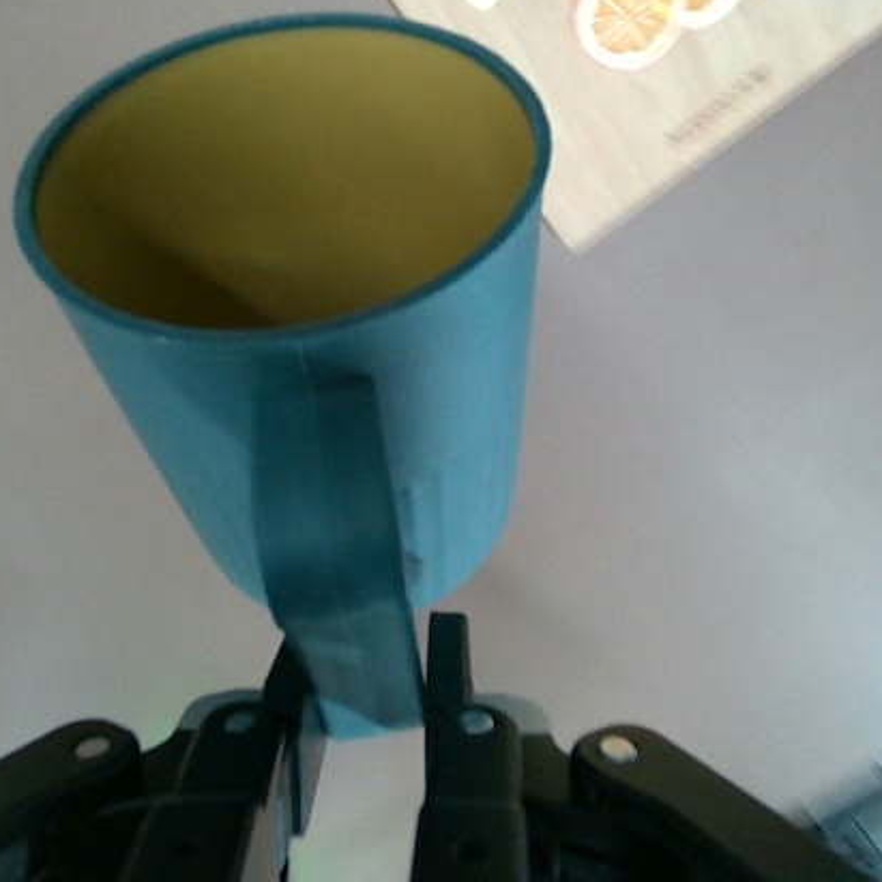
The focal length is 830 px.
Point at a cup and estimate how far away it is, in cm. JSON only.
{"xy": [282, 217], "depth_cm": 17.2}
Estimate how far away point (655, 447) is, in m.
0.678
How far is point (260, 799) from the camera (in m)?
0.100
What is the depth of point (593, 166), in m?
0.501
